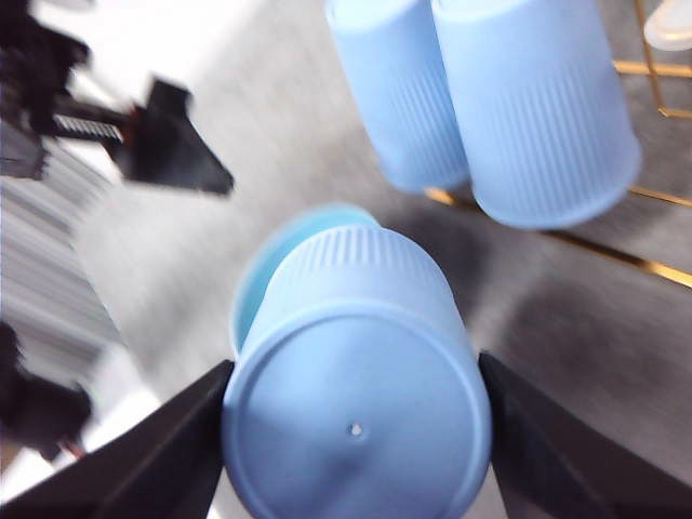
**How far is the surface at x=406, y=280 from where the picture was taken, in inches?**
Approximately 4.4 in

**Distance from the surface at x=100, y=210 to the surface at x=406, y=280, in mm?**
Approximately 749 mm

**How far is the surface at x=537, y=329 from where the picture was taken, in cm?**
Approximately 26.5 cm

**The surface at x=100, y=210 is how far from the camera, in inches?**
Approximately 29.2 in

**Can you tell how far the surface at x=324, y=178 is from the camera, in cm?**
Approximately 45.2 cm

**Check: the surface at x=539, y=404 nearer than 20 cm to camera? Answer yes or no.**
Yes

